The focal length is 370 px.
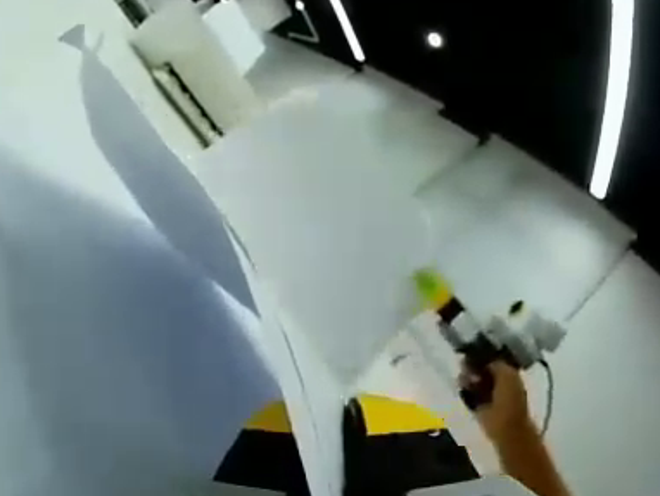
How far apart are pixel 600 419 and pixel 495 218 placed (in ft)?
5.782

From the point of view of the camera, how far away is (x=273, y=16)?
4948 millimetres

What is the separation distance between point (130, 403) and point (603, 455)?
2567 millimetres

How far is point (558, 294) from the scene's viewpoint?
220.1 cm

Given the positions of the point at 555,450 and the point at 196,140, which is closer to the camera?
the point at 196,140

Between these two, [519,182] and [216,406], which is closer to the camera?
[216,406]

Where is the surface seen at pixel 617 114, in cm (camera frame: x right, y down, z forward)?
(166.7, -74.0, 151.4)

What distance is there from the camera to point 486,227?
8.900 feet

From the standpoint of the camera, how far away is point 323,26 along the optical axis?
4838mm

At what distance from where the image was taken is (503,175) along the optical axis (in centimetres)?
290.9

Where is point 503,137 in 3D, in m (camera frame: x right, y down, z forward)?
(1.681, -1.051, 3.126)

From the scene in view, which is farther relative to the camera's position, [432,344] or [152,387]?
[432,344]

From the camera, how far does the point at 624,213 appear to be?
2244mm

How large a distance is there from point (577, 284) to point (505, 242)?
667mm

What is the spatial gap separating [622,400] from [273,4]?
650.5 centimetres

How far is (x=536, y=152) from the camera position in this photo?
9.458ft

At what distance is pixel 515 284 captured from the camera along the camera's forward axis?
2.379 meters
